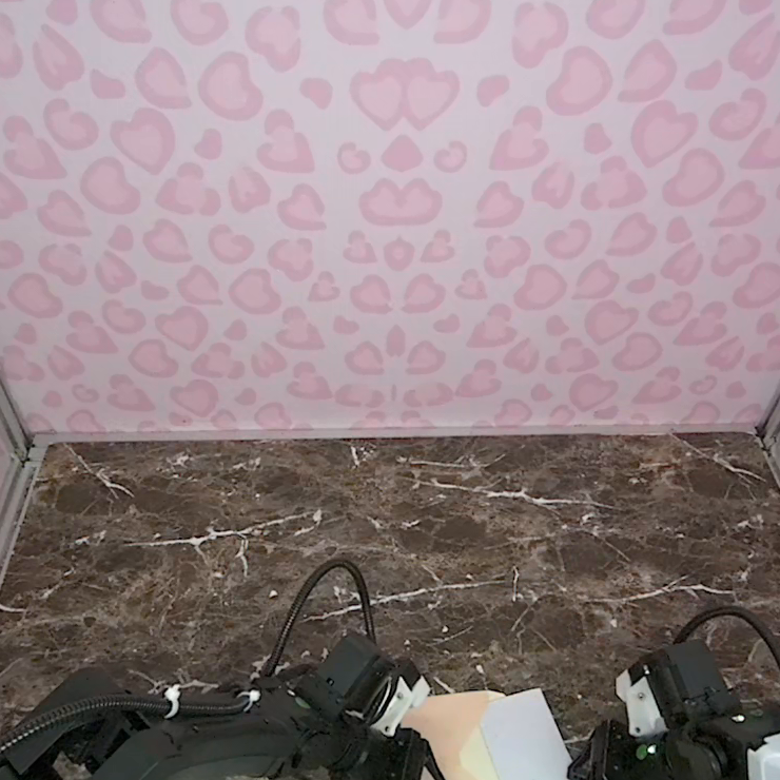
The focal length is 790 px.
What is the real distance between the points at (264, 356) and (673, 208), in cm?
58.2
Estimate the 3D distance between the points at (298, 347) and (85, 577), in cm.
43.8
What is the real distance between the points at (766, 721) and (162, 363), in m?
0.897
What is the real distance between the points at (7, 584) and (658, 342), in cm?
97.7
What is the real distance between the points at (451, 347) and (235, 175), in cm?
38.3
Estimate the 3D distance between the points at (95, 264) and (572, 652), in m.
0.800
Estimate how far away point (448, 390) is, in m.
1.212
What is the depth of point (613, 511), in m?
1.137
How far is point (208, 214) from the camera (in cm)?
99.4
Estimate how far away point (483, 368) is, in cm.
117.9
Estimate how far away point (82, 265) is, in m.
1.047
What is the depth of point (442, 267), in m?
1.049
